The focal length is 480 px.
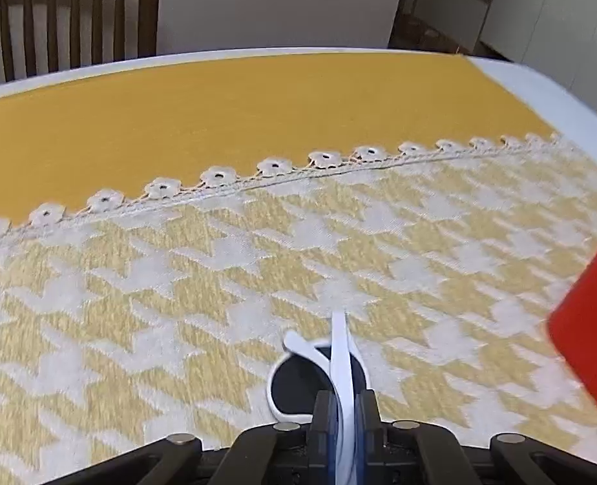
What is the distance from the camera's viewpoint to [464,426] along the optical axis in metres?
0.189

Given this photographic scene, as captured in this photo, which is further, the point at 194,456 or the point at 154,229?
the point at 154,229

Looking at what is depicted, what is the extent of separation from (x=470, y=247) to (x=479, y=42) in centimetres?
257.0

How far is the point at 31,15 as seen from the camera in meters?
0.802

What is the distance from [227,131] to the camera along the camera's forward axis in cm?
32.3

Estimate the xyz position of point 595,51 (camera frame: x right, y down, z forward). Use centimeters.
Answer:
(128.8, -88.9, 174.3)

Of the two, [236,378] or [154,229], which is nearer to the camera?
[236,378]

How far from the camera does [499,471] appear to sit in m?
0.080

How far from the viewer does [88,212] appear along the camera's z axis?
0.254 meters

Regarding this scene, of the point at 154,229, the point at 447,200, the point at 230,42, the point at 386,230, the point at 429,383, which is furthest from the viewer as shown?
the point at 230,42

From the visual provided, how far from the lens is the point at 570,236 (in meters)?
0.296

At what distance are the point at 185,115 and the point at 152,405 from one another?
0.718 feet

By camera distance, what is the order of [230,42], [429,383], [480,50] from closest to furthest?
[429,383]
[230,42]
[480,50]

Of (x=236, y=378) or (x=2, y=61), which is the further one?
(x=2, y=61)

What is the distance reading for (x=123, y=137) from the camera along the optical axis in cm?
30.8

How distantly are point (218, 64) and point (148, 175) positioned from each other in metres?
0.164

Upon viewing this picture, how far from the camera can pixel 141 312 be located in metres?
0.213

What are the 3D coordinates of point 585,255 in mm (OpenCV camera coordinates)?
(192, 5, 285)

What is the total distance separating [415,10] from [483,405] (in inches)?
121.73

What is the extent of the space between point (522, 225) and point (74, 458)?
0.944 ft

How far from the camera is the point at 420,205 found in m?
0.294

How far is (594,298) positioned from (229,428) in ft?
0.579

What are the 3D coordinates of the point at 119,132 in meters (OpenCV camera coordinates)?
(-0.123, -0.077, 0.312)
